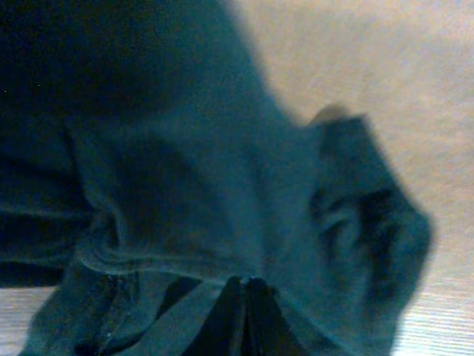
Is the garment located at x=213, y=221 leftward or rightward of the gripper?
Answer:
left
What's the camera depth reading for the garment, in centimeters? Number only.
Answer:
19.6
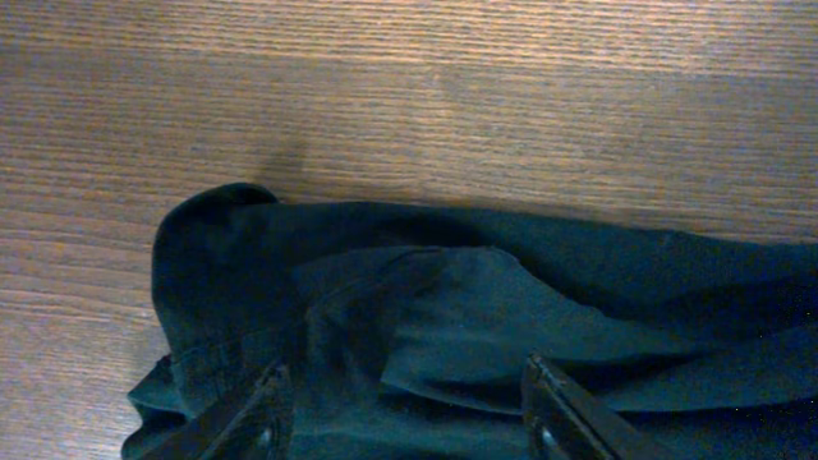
What's the camera depth reading for the garment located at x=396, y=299, in centimeters? Number only.
Answer:
13.4
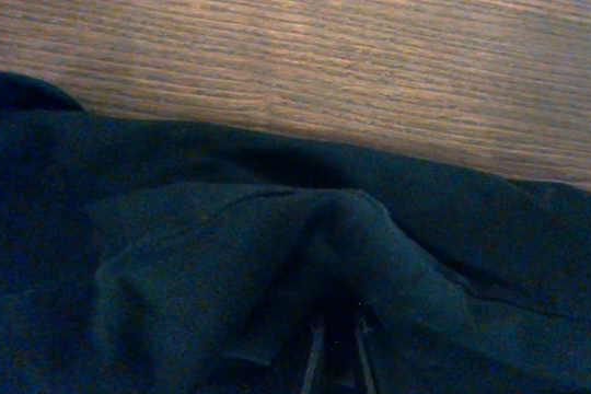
What's the camera depth reading for the black garment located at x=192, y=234, in centimeters? Number only.
Answer:
9.7
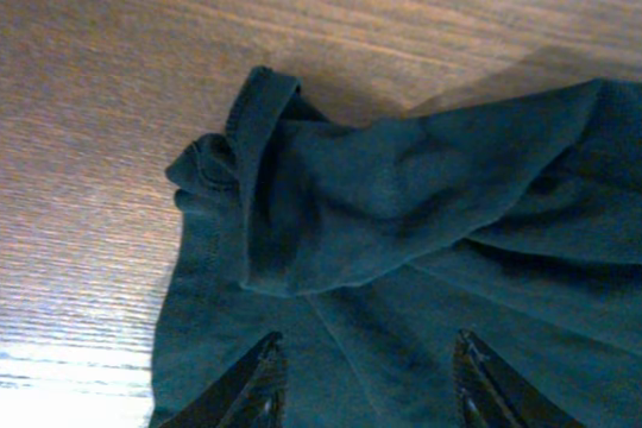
What's the camera depth reading for the dark green garment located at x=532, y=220, in centimeters? Number only.
Answer:
16.3
